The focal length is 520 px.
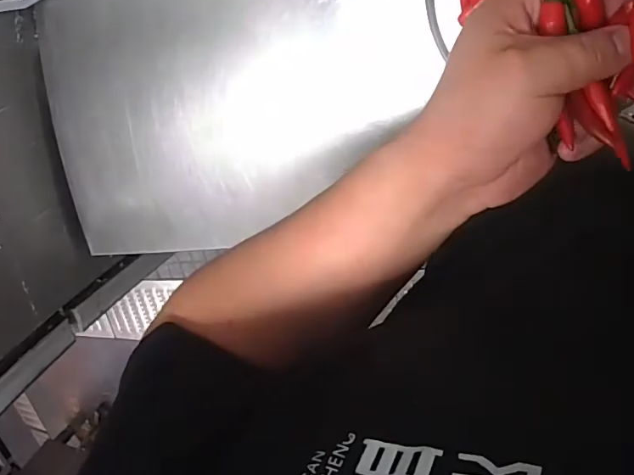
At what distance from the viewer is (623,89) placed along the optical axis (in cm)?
19.1

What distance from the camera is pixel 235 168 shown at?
0.530 metres

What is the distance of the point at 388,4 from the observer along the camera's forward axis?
15.98 inches

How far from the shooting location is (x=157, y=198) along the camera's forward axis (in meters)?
0.575

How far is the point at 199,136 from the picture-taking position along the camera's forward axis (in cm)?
52.7

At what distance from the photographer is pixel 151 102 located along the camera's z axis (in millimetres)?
533

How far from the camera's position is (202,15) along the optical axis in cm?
47.7

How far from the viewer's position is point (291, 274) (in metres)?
0.278
